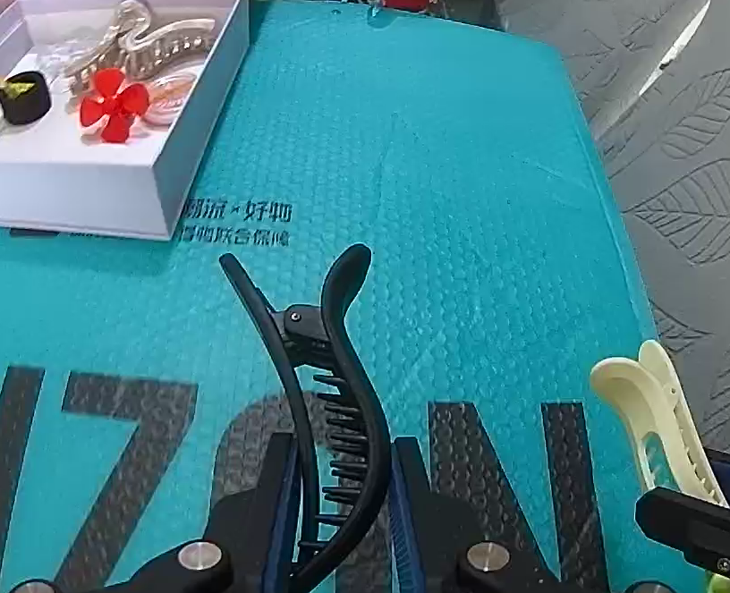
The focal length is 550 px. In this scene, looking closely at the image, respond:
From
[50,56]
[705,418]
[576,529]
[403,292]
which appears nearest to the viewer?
[576,529]

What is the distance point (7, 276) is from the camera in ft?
0.912

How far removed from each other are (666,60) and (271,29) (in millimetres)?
484

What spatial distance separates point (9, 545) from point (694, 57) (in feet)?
2.030

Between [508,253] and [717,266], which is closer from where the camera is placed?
[508,253]

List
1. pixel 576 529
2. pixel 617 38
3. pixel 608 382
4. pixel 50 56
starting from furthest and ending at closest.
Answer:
pixel 617 38 > pixel 50 56 > pixel 576 529 > pixel 608 382

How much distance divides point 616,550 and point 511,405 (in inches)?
3.71

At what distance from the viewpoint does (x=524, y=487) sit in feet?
0.808

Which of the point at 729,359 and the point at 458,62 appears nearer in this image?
the point at 729,359

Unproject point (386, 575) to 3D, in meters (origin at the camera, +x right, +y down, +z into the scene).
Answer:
(0.011, 0.121, 0.217)

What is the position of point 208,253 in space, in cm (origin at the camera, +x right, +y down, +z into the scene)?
(-8.8, -2.5, 30.3)

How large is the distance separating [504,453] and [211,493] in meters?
0.140

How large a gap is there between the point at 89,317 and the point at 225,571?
0.777 ft

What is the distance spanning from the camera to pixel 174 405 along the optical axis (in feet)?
0.821

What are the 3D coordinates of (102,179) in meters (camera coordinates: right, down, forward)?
(-0.140, -0.064, 0.266)

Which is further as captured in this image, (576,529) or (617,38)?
(617,38)

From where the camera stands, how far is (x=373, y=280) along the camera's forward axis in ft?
0.999

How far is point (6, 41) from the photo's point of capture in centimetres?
37.0

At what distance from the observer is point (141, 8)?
37.4 cm

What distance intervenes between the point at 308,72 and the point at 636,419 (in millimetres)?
354

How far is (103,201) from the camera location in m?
0.280

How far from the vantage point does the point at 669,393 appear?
160 mm

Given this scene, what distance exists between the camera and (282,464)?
10.4cm
